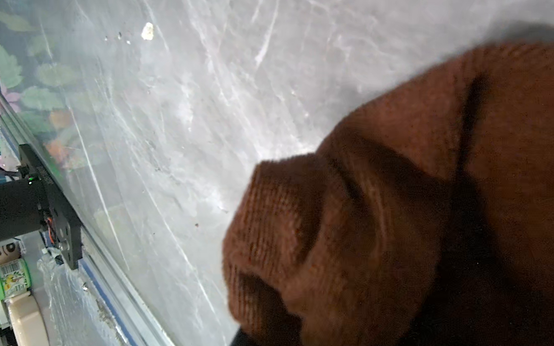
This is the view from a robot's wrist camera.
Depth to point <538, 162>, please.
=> Around 59 mm.
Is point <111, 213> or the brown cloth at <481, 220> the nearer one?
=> The brown cloth at <481, 220>, by the look of it.
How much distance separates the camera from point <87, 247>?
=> Around 322 mm.
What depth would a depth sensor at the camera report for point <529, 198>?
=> Roughly 61 mm.
